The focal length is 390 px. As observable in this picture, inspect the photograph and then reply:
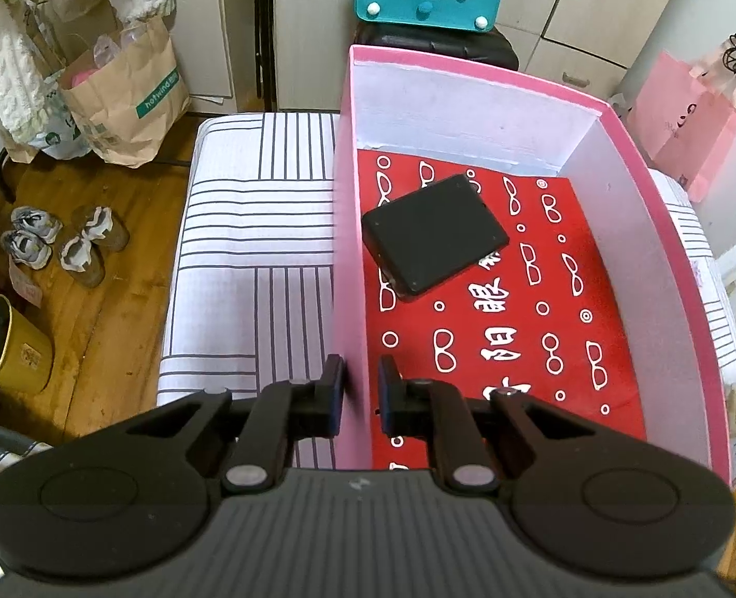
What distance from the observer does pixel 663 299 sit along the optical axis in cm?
19.5

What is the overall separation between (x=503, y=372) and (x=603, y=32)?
110.9 cm

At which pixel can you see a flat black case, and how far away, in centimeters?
(434,236), 24.9 centimeters

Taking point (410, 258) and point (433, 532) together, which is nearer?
point (433, 532)

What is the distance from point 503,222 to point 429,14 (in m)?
0.631

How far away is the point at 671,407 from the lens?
182 mm

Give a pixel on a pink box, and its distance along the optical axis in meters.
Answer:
(456, 65), 0.217 meters

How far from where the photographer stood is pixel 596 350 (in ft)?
0.774

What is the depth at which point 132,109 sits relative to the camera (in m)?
0.727

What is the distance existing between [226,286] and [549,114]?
10.46 inches

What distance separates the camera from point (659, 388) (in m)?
0.197

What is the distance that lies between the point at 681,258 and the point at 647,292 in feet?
0.123

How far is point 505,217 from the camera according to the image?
0.273m

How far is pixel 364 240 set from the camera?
0.246m

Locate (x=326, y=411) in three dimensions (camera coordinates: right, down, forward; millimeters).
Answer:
(-10, 28, 92)

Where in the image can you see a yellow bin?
(0, 337)

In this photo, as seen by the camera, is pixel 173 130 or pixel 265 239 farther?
pixel 173 130

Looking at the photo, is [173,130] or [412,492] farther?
[173,130]

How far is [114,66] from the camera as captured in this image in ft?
2.042

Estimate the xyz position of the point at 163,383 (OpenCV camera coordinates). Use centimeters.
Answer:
(-12.6, 5.4, 21.3)
